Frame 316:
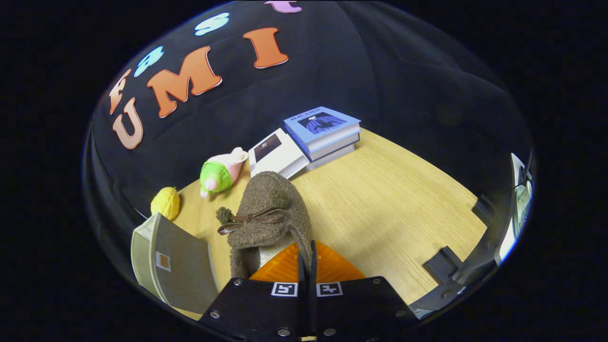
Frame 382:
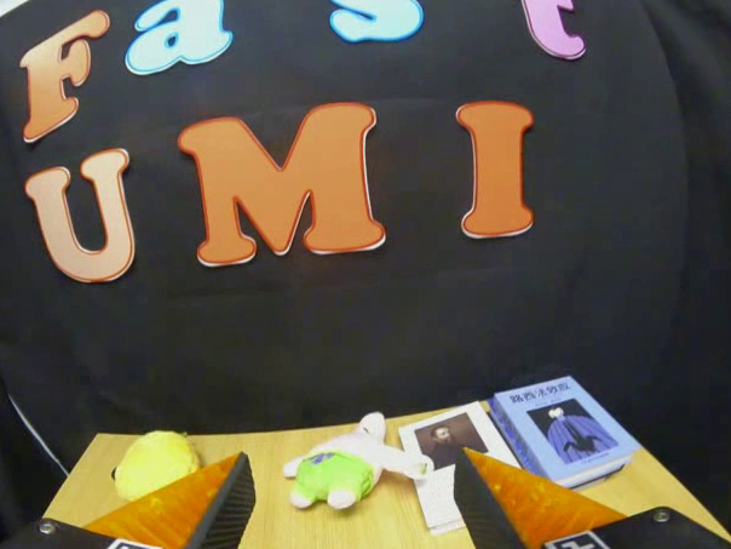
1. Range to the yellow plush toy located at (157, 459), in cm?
52.3 cm
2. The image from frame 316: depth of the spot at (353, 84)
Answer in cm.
65.3 cm
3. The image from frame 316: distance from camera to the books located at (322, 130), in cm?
37.5 cm
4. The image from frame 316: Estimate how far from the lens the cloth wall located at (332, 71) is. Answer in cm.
58.6 cm
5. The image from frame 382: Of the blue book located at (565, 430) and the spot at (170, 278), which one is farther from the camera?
The spot at (170, 278)
